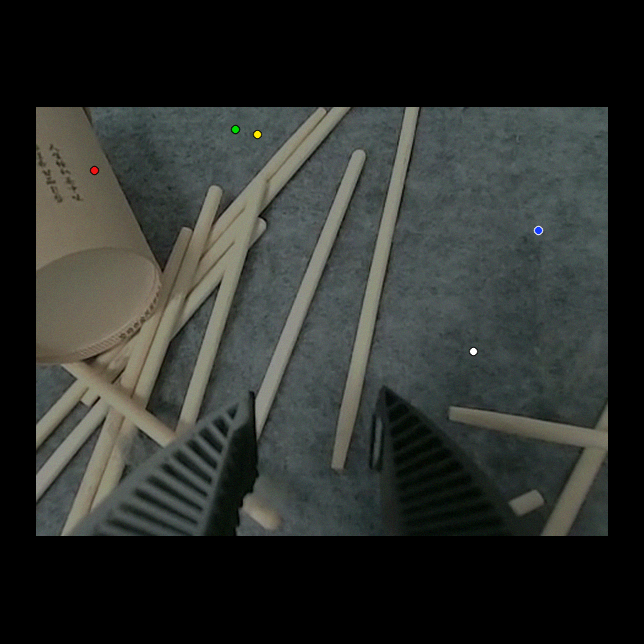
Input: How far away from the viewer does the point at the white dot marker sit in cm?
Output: 18.7cm
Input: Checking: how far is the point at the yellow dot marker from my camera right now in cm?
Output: 23.9cm
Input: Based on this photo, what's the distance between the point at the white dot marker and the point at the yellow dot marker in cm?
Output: 13.0cm
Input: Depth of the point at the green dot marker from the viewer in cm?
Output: 24.1cm
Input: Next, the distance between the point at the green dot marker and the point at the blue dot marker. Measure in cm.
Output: 13.1cm
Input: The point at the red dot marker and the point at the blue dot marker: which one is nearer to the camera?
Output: The point at the red dot marker
